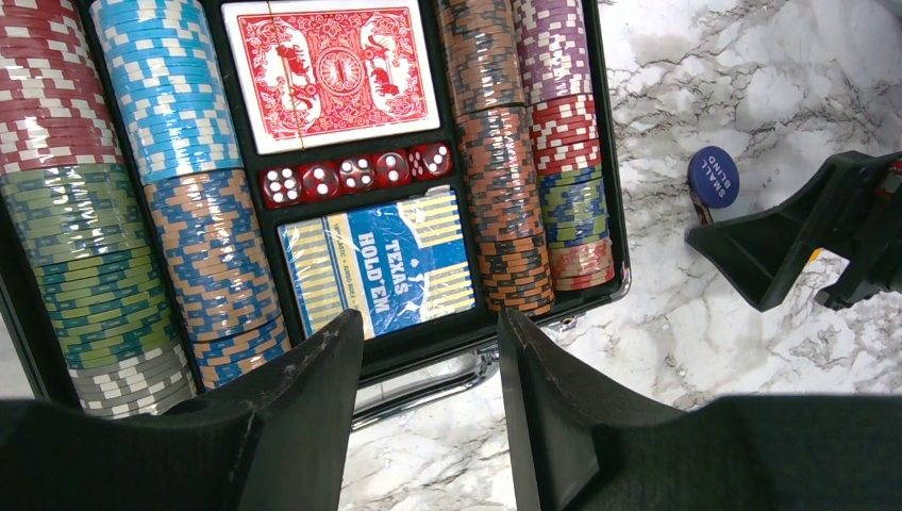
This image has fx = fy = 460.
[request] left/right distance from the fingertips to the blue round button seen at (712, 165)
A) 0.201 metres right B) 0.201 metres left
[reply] A) 0.201 metres right
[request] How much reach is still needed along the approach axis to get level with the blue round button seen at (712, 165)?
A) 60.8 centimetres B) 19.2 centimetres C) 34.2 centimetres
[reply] B) 19.2 centimetres
